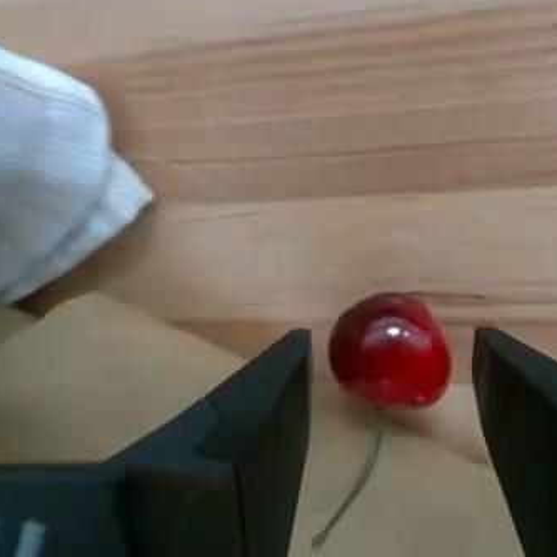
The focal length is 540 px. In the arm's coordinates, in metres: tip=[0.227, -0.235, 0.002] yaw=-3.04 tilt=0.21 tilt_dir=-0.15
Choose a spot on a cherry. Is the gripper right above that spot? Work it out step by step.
Cherry: pixel (387, 352)
Where the gripper would land: (401, 348)
Offset right in the picture ≈ -0.002 m
Offset up in the picture ≈ 0.001 m
Picture right, in the arm's axes = (cos(yaw), sin(yaw)) = (cos(-3.04), sin(-3.04)) = (-0.995, -0.101)
Picture up, in the arm's axes = (-sin(yaw), cos(yaw)) = (0.101, -0.995)
Move = offset right × picture right + offset up × picture up = -0.002 × (-0.995, -0.101) + 0.001 × (0.101, -0.995) = (0.002, -0.001) m
New position = tip + move = (0.227, -0.235) + (0.002, -0.001) = (0.229, -0.236) m
Length of the move = √(0.002² + (-0.001)²) = 0.002 m
Lined up (within 0.02 m)? 0.002 < 0.02, so yes
